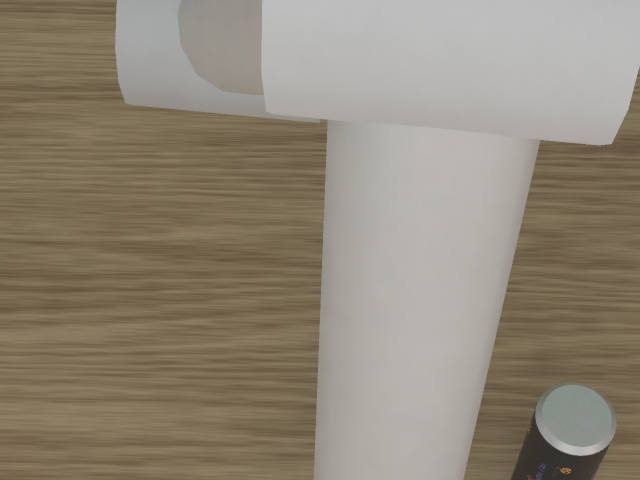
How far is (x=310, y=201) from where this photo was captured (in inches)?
40.53

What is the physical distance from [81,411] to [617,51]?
26.76 inches

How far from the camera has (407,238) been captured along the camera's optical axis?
38.7 centimetres

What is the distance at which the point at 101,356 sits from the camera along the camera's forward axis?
36.85 inches

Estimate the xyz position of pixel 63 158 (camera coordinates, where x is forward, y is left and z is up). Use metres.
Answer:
(1.055, 0.232, 0.074)

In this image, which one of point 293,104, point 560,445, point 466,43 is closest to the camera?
point 466,43

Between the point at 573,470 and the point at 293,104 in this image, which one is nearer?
the point at 293,104

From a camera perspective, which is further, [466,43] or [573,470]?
[573,470]

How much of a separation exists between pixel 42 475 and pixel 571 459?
39.2cm

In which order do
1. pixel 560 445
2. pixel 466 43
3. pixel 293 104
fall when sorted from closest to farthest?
pixel 466 43
pixel 293 104
pixel 560 445

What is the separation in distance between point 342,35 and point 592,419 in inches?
19.96

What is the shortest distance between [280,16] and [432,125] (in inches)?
2.31

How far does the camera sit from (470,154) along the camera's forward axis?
35.8cm

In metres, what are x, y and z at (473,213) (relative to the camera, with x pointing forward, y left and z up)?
(0.379, -0.050, 0.009)

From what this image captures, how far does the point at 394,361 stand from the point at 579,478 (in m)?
0.39

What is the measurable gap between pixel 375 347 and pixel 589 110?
0.15 metres

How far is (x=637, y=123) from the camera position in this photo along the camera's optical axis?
1.09m

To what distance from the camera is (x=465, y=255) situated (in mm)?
395

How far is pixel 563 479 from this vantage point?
0.78 meters

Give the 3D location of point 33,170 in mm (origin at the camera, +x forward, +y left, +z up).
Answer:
(1046, 257, 62)

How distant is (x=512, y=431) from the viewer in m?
0.90

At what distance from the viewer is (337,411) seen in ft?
1.59
